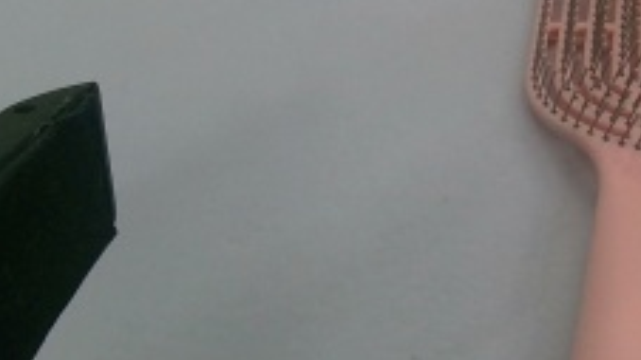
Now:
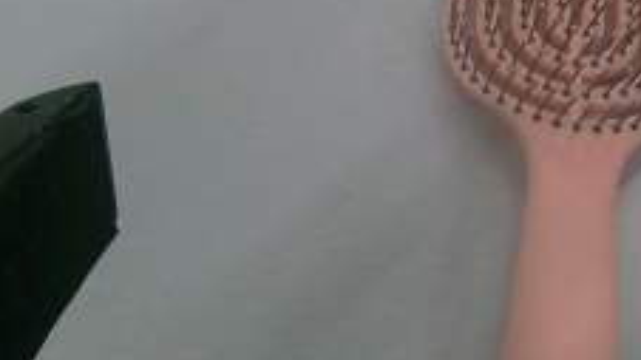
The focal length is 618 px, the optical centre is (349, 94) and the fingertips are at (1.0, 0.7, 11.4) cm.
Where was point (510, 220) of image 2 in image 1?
[583, 225]
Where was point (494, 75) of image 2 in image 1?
[570, 109]
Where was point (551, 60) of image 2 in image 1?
[615, 101]
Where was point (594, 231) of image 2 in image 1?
out of view
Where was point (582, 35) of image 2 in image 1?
[639, 86]
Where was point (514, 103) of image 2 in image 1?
[587, 128]
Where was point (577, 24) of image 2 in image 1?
[634, 78]
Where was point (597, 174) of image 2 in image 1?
out of view
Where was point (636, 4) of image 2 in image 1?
out of view
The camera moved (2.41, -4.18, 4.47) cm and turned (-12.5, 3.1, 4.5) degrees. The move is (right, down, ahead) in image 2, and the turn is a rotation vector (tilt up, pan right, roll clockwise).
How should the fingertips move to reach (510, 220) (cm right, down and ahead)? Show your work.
Match in image 1: (583, 225)
Lens distortion: small
Without the rotation = (583, 225) rotated by (12.5, -3.1, -4.5) degrees = (545, 71)
Parallax in y = 71 - 220 = -149 px
Pixels from centre = 71 - 94 = -23 px
Depth = (focal length · move down - pixels from centre · move ahead) / parallax = (618 · (-4.18) - (-23) · 4.47) / (-149) = (-2583.24 - (-102.81)) / (-149) = -2480.43 / (-149) = 16.6 cm
Right of the camera = (x - centre x) · depth / focal length = (510 - 349) · 16.6 / 618 = 4.3 cm
Down from the camera = (y - centre y) · depth / focal length = (220 - 94) · 16.6 / 618 = 3.4 cm
From the fingertips = (right, down, depth) - fingertips = (4.3, 3.4, 16.6) - (1.0, 0.7, 11.4) = (3.3, 2.7, 5.2) cm
Between the fingers? no
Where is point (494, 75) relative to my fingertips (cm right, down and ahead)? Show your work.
Match in image 1: (570, 109)
Lens distortion: small
Without the rotation = (570, 109) rotated by (12.5, -3.1, -4.5) degrees = (532, -43)
Parallax in y = -43 - 75 = -118 px
Pixels from centre = -43 - 94 = -137 px
Depth = (focal length · move down - pixels from centre · move ahead) / parallax = (618 · (-4.18) - (-137) · 4.47) / (-118) = (-2583.24 - (-612.39)) / (-118) = -1970.85 / (-118) = 16.7 cm
Right of the camera = (x - centre x) · depth / focal length = (494 - 349) · 16.7 / 618 = 3.9 cm
Down from the camera = (y - centre y) · depth / focal length = (75 - 94) · 16.7 / 618 = -0.5 cm
From the fingertips = (right, down, depth) - fingertips = (3.9, -0.5, 16.7) - (1.0, 0.7, 11.4) = (2.9, -1.2, 5.3) cm
Between the fingers? no
